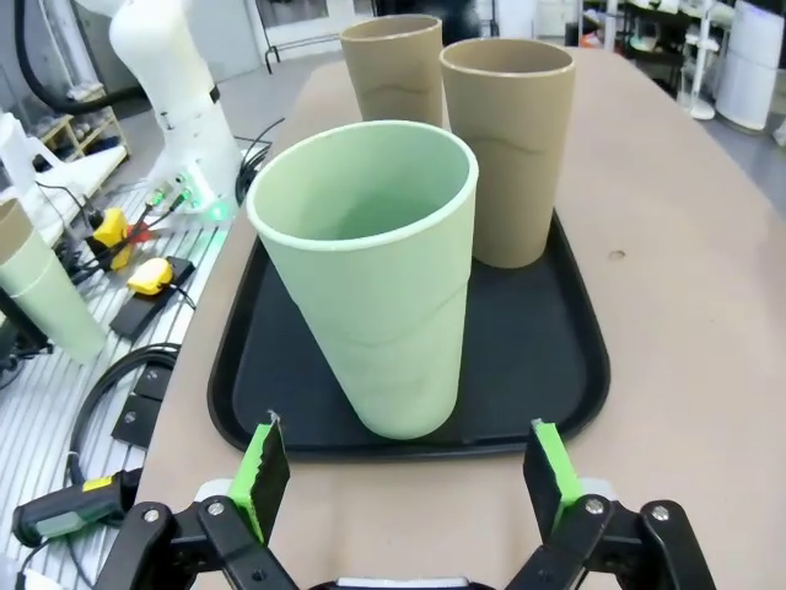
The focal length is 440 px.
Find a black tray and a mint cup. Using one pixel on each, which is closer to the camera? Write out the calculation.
Black tray: pixel (536, 359), depth ≈ 27.9 cm
Mint cup: pixel (361, 214), depth ≈ 21.4 cm
Comparison: 21.4 < 27.9
Closer to the camera: mint cup
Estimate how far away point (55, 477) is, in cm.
41.2
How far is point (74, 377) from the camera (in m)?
0.516
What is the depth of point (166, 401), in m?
0.293
